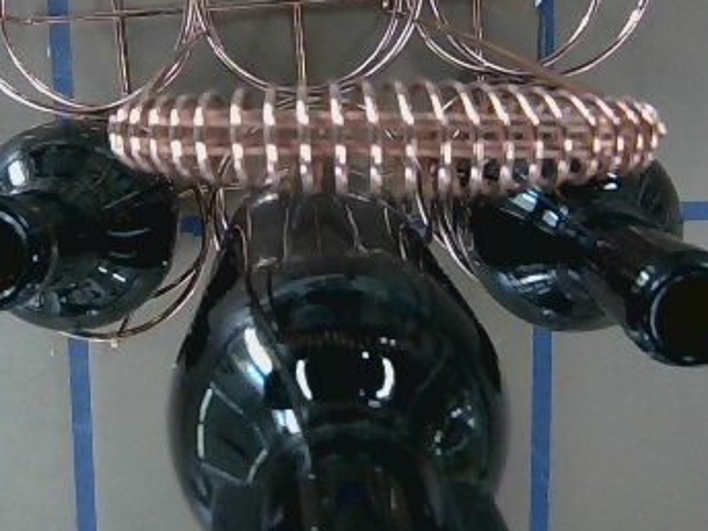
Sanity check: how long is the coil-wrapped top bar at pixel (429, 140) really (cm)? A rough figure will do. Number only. 9
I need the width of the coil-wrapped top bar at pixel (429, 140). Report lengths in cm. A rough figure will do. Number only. 2
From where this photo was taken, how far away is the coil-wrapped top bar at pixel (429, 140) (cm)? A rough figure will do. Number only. 15
